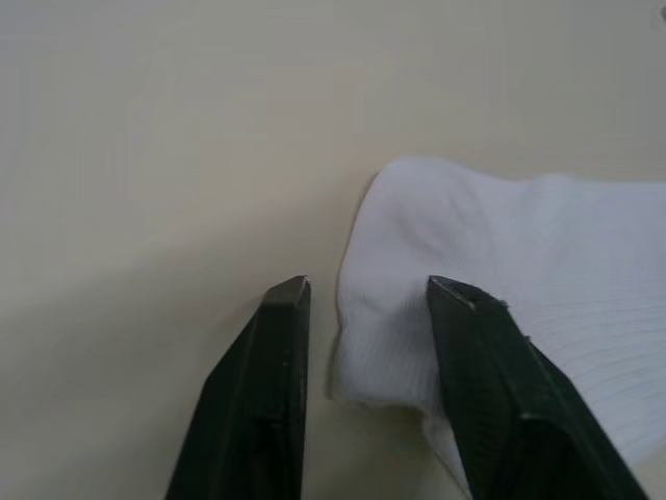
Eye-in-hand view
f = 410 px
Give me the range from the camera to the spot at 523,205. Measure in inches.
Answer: About 4.9 in.
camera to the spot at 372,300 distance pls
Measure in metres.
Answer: About 0.098 m.
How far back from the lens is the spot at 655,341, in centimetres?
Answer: About 12.4 cm.
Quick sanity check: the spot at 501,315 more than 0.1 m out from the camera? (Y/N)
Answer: N.
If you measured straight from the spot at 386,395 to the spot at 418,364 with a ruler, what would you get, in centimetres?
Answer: About 1.0 cm.
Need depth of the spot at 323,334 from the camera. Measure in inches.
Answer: About 3.9 in.
